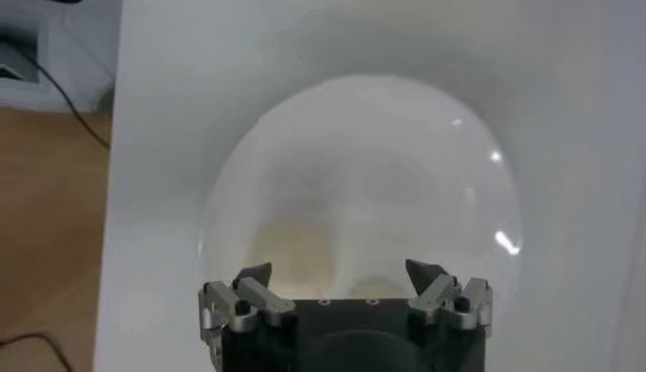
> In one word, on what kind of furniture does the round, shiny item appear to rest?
Table
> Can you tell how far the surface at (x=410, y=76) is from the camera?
316 mm
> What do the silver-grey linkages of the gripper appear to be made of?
Metal
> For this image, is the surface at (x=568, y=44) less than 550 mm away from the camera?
yes
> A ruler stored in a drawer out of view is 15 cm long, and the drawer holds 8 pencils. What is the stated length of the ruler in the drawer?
15 cm
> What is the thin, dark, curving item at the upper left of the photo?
It appears to be a cable.
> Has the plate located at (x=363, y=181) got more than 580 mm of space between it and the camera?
no
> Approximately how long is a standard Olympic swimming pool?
A standard Olympic swimming pool is 50 metres long.
